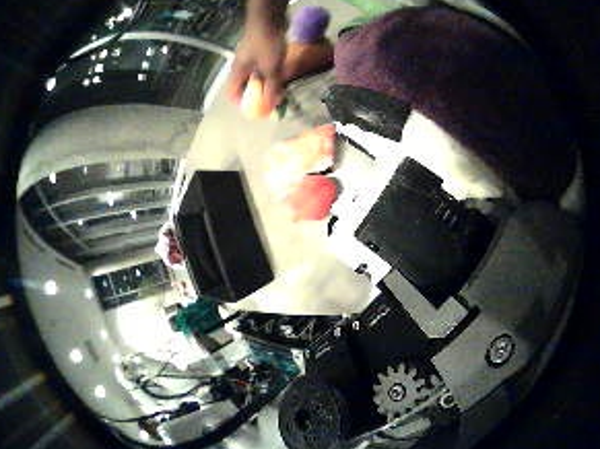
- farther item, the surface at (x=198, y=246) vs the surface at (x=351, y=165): the surface at (x=198, y=246)
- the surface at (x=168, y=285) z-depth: 429.3 cm
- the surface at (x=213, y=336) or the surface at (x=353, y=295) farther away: the surface at (x=213, y=336)
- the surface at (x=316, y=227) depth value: 33.0 cm
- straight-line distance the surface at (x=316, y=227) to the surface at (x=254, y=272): 21.6 cm
